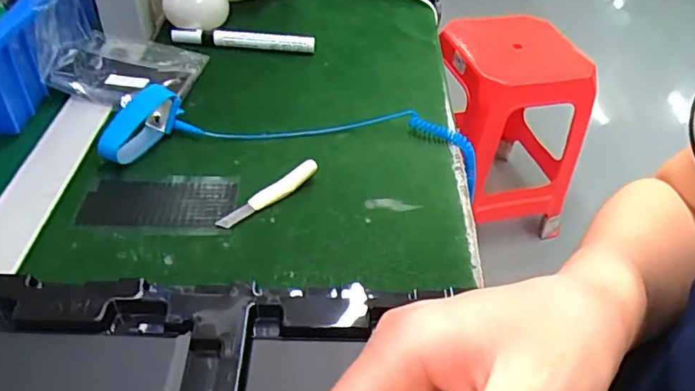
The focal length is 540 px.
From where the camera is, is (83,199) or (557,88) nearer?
(83,199)

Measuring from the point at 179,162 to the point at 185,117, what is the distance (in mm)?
48

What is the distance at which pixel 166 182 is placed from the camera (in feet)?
1.32

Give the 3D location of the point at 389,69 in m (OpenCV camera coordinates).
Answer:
(0.041, -0.124, 0.532)

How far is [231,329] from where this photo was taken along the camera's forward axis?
262 mm

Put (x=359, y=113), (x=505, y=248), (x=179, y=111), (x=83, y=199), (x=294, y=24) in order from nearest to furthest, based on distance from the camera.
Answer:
(x=83, y=199)
(x=179, y=111)
(x=359, y=113)
(x=294, y=24)
(x=505, y=248)

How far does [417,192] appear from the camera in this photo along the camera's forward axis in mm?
417

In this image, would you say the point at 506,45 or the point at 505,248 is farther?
the point at 505,248

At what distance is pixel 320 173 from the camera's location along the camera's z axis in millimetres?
414

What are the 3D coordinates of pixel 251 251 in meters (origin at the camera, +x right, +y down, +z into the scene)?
(-0.064, 0.037, 0.360)

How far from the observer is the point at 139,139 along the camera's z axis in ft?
1.38

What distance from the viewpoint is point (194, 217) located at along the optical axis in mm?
384

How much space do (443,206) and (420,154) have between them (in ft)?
0.19

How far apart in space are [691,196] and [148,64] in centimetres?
44.6

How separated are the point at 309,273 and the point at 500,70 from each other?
0.91 m

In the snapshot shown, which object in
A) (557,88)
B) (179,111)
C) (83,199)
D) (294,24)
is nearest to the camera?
(83,199)

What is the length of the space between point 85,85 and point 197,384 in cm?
32.0

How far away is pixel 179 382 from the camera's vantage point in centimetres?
24.6

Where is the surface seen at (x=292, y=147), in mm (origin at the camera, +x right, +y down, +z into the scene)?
(-45, -40, 445)

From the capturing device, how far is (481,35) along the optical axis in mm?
1155

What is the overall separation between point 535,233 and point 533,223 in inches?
1.25

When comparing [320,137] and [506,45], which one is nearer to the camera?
[320,137]

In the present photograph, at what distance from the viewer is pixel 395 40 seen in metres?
0.57
